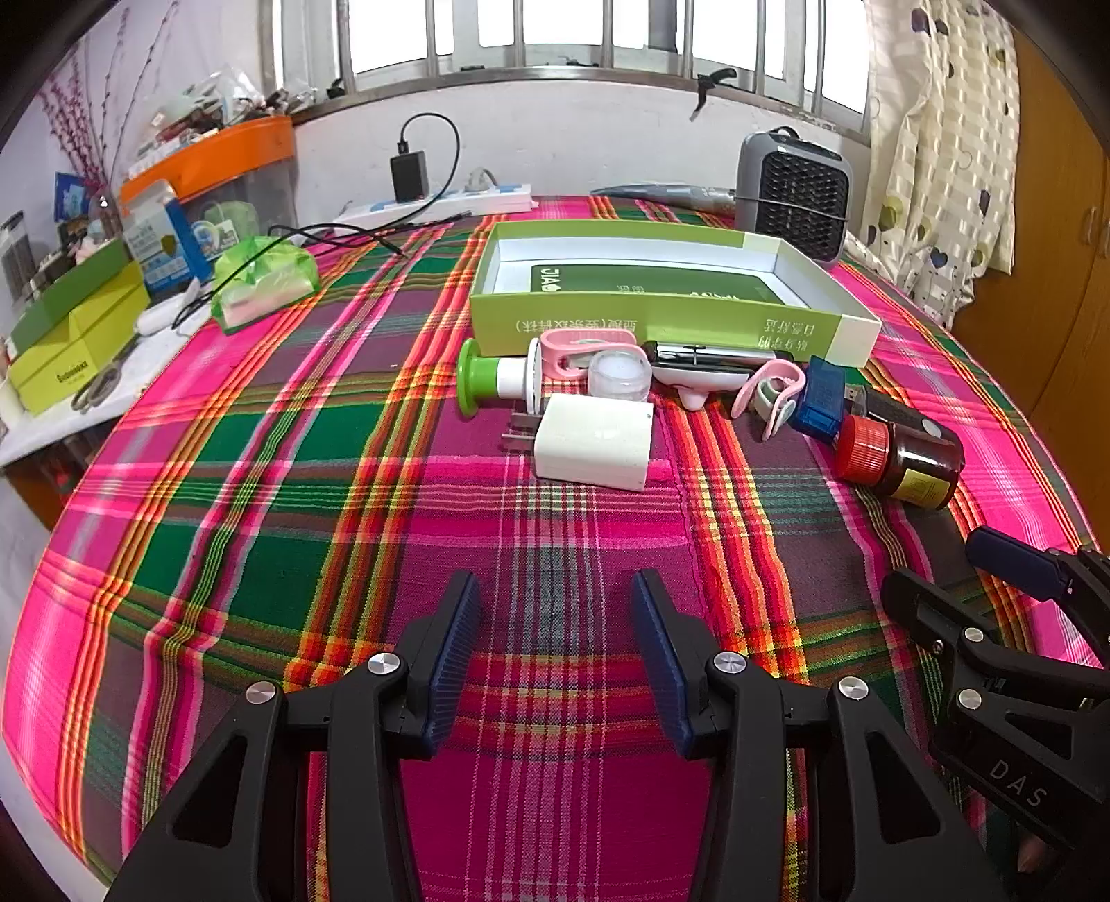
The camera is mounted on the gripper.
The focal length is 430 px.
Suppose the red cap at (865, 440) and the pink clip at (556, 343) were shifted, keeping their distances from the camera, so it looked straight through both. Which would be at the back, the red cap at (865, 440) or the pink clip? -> the pink clip
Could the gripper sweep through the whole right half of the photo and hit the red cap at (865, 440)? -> yes
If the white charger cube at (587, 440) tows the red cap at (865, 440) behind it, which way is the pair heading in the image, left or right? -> left
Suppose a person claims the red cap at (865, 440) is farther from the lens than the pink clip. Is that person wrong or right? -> wrong
